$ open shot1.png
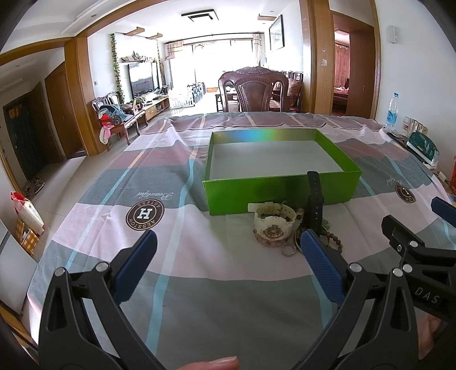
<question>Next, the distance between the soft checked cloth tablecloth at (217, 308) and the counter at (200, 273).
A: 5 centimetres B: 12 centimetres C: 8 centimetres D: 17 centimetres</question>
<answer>A</answer>
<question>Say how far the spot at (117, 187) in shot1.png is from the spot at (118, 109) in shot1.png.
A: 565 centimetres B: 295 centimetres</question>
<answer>B</answer>
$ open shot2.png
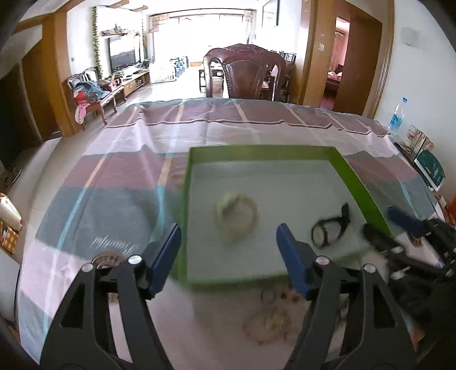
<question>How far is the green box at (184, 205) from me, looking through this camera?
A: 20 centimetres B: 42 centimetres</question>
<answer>A</answer>
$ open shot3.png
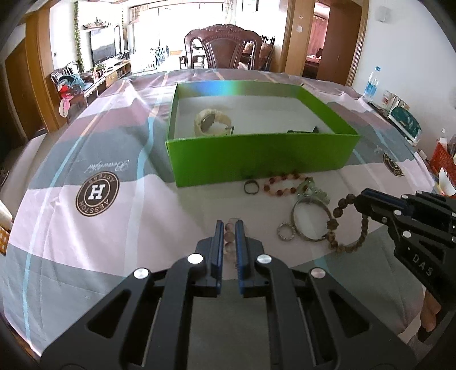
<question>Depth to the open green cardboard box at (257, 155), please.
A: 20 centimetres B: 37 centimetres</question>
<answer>A</answer>
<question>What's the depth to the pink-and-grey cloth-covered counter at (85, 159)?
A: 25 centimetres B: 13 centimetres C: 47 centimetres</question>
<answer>A</answer>
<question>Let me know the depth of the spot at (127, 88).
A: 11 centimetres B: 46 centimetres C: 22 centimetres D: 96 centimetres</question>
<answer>B</answer>
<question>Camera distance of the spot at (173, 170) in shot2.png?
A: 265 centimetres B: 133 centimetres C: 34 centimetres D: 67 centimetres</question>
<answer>C</answer>
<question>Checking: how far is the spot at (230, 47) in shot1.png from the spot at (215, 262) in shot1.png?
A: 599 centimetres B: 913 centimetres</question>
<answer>A</answer>
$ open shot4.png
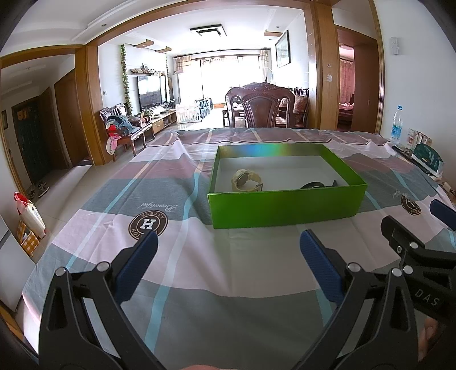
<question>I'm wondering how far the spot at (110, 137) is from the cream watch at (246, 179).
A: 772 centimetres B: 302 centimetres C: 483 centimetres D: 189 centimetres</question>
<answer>B</answer>
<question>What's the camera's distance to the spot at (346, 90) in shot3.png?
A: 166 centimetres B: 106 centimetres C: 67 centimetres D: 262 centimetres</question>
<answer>C</answer>
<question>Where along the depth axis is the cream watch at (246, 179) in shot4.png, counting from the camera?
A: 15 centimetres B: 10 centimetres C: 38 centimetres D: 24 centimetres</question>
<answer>C</answer>
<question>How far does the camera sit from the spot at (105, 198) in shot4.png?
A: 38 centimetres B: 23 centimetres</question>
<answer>A</answer>
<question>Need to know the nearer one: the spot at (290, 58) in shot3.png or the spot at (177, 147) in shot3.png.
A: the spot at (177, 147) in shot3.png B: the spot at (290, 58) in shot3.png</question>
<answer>A</answer>
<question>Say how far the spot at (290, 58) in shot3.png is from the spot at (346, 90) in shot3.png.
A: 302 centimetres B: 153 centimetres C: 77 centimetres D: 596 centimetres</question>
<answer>B</answer>
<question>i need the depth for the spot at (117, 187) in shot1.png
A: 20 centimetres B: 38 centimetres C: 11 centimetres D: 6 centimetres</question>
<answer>B</answer>
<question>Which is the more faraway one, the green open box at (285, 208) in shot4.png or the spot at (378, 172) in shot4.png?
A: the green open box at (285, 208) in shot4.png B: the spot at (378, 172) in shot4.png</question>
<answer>B</answer>
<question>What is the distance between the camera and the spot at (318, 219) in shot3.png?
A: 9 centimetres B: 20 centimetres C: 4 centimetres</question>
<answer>B</answer>
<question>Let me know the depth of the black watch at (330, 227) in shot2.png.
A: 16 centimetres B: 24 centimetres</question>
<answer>B</answer>
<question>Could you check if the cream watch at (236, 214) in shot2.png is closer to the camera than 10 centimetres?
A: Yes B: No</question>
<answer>B</answer>
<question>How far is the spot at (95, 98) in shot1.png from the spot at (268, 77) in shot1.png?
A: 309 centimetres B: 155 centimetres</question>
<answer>A</answer>
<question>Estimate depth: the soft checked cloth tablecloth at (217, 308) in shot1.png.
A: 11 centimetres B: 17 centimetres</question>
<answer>B</answer>
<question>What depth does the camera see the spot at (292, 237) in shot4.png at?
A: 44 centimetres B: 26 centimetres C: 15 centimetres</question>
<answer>B</answer>
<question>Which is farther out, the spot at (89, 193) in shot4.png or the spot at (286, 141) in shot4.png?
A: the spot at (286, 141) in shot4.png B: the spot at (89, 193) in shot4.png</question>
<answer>B</answer>
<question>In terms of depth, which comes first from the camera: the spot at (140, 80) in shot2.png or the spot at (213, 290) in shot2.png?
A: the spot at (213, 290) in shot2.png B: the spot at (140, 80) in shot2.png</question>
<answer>A</answer>
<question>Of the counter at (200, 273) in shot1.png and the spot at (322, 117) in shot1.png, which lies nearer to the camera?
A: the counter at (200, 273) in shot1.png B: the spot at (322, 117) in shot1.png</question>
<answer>A</answer>
